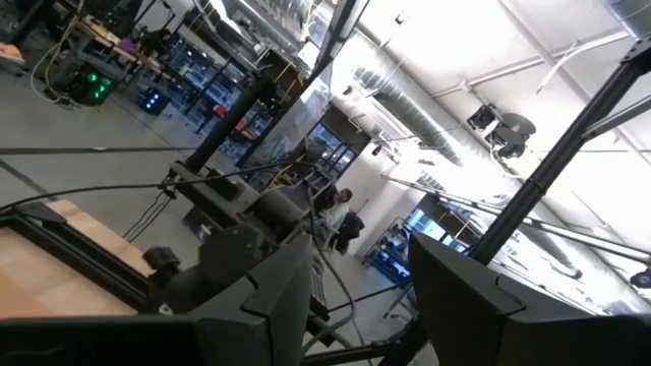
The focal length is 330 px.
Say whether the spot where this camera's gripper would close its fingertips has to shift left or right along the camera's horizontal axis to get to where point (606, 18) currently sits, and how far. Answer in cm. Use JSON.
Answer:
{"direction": "right", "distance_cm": 179.4}

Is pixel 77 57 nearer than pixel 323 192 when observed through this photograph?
No

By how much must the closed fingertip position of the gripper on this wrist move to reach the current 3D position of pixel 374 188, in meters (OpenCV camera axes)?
(0.717, 0.017, 5.046)

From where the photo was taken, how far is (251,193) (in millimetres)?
1265

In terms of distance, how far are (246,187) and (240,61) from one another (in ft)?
14.14

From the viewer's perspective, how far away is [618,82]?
67.0 cm

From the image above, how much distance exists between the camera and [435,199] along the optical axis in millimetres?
5062

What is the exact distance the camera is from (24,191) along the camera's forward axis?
1.98 meters

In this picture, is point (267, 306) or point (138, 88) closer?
point (267, 306)

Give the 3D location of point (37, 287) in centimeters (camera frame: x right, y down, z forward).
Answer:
(-43.0, 14.9, 48.1)

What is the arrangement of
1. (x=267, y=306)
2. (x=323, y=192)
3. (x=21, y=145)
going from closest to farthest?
(x=267, y=306) < (x=323, y=192) < (x=21, y=145)

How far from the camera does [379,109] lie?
4972 mm

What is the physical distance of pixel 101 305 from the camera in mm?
533

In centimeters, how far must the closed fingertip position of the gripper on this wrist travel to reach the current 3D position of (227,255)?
30.2

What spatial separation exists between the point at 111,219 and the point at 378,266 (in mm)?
3745

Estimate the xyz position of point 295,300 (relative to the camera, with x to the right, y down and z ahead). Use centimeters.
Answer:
(-0.8, 2.8, 7.9)

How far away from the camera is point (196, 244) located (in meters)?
3.06

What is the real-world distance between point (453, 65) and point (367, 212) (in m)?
2.45

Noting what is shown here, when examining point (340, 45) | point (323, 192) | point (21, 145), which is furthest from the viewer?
point (340, 45)

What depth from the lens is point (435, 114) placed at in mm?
4283

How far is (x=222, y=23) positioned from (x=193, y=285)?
5376mm

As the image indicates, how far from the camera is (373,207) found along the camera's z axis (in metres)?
5.15

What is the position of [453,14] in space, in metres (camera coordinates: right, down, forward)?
(1.143, -1.570, 2.988)

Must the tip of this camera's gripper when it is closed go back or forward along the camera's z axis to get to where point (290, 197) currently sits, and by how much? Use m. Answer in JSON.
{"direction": "forward", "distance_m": 0.379}

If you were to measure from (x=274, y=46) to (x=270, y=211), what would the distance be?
510.4 cm

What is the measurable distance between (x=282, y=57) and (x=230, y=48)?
0.79m
